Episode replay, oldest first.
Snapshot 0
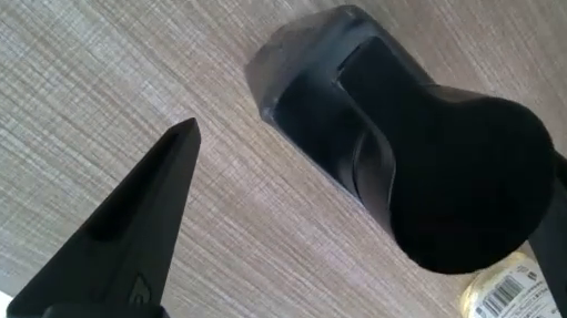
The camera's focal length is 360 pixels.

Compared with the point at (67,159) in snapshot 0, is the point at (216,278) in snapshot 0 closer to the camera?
no
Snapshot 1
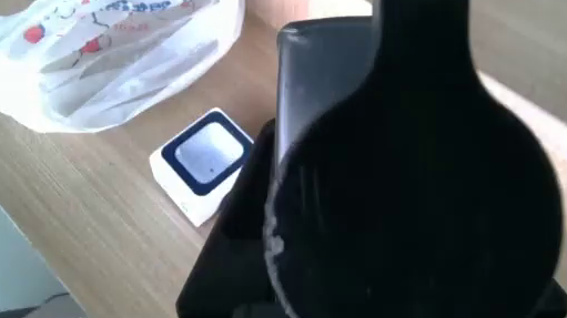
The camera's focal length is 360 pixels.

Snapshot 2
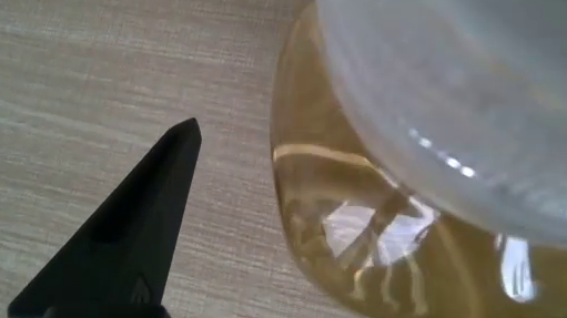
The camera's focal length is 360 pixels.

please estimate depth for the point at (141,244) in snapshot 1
It's 44.7 centimetres away.
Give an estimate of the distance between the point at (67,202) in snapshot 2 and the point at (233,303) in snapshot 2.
Roughly 10.9 centimetres.
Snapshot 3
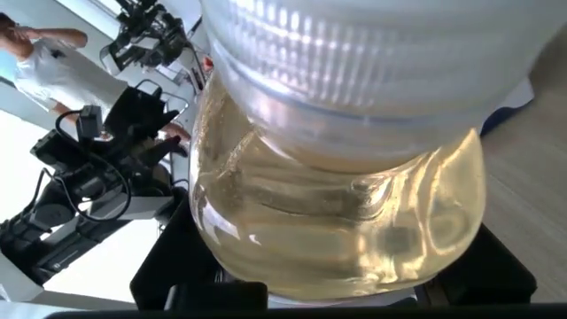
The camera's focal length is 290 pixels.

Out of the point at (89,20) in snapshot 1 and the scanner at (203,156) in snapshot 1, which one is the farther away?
The point at (89,20) in snapshot 1, by depth.
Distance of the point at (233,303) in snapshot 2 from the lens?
Estimated at 18.9 centimetres.
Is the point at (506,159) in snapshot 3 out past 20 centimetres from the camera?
yes
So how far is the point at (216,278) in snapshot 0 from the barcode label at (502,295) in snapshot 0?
~16.7 centimetres
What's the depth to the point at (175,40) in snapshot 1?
That's 61.2 centimetres.
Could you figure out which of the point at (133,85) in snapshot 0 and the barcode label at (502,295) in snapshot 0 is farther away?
Farther: the barcode label at (502,295) in snapshot 0
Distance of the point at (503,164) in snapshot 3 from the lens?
Approximately 38.4 centimetres.
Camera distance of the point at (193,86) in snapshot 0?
I'd estimate 17.5 centimetres.
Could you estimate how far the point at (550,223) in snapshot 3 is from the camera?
It's roughly 32.3 centimetres from the lens.
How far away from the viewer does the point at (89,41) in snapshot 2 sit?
Roughly 23.1 centimetres from the viewpoint.
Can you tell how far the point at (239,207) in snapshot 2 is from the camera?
It's 19.7 centimetres away.
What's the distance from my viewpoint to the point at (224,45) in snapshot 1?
I'd say 54.8 centimetres.
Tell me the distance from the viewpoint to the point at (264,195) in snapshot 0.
It's roughly 19.7 centimetres from the lens.
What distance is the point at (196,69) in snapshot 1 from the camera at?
Estimated at 52.9 centimetres.
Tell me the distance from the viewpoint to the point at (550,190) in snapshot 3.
Close to 33.8 centimetres.
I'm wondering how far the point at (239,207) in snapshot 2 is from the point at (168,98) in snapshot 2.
I'd say 7.7 centimetres.
